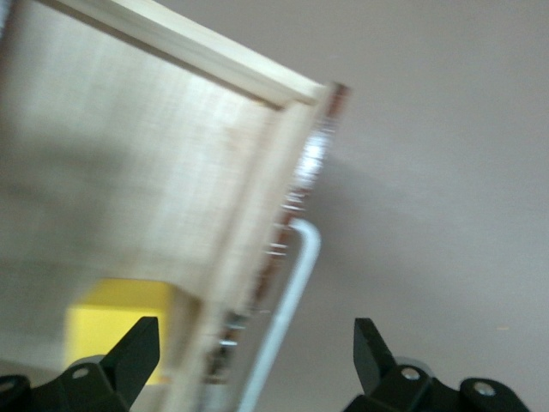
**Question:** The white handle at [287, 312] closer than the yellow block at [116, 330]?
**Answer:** No

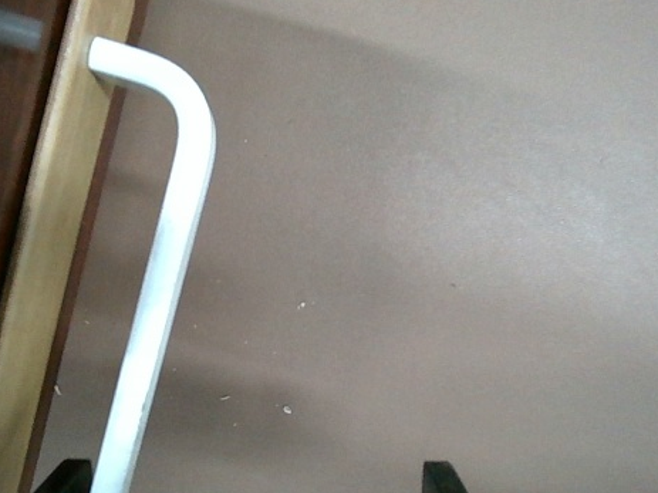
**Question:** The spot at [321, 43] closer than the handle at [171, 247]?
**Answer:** No

